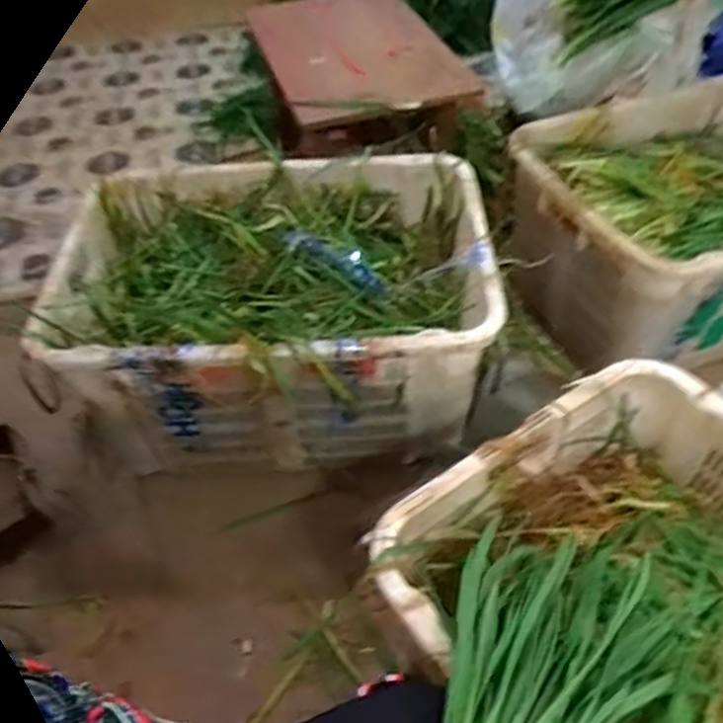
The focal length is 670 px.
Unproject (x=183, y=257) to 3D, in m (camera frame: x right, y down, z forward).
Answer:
(-0.351, -0.205, 1.310)

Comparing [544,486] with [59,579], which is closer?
[544,486]

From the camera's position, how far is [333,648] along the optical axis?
1014 millimetres

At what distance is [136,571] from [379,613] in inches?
16.11

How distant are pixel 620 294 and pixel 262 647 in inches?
33.22

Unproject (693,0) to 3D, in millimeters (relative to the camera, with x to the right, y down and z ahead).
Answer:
(670, -728, 1342)

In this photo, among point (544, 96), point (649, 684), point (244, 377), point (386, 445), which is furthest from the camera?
point (544, 96)

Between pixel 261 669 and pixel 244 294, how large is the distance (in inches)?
24.69

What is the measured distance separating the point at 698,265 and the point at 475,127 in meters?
0.899

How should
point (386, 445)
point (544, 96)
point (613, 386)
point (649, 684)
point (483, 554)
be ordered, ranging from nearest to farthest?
point (649, 684) → point (483, 554) → point (613, 386) → point (386, 445) → point (544, 96)

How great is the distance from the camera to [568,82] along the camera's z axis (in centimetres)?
150.1

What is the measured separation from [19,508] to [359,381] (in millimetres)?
687

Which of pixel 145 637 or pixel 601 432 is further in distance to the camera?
pixel 145 637

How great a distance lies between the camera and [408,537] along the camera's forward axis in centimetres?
74.8

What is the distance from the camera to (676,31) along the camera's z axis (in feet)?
4.481

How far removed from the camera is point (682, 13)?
1357 millimetres

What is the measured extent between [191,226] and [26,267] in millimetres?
573

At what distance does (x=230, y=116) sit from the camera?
2.478 m

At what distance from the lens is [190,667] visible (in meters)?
1.022

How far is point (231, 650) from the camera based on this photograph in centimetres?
102.9

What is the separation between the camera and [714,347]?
127.9 cm

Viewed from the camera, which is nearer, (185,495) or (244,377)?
(244,377)

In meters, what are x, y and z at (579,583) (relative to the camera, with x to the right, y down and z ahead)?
(0.261, 0.266, 0.799)
